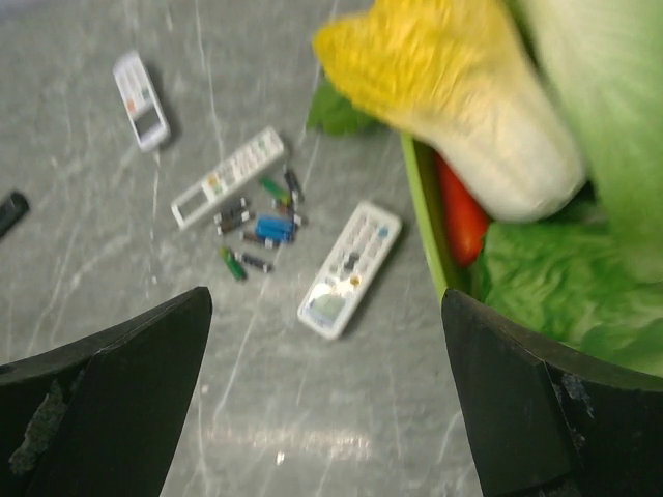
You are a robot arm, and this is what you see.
Prompt: Which of the slim white remote near (150, 126) or the small white remote near (344, 279) could be slid right, as the camera sees it, without getting any closer to the other?
Response: the small white remote

Prompt: In the camera view, does sliding the slim white remote near (150, 126) toward the small white remote near (344, 279) mean moving it left or right?
Response: right

Prompt: Say someone nudges the green vegetable tray near (448, 274) straight toward the middle of the picture. Would it slide right or left?
Response: left

